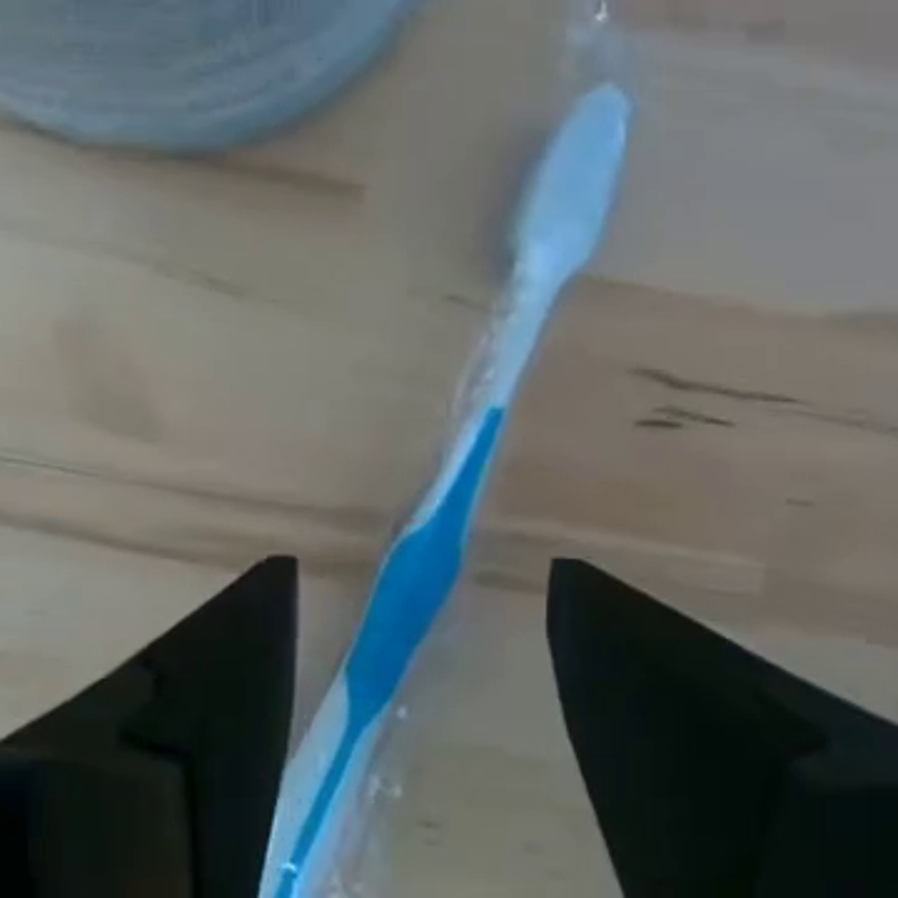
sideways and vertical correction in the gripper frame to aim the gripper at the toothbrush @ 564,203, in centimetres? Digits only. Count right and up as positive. 2.7, 4.7
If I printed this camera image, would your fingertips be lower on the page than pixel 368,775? no
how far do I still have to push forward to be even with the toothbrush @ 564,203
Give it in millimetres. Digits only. 48
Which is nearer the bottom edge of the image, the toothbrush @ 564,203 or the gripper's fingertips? the gripper's fingertips
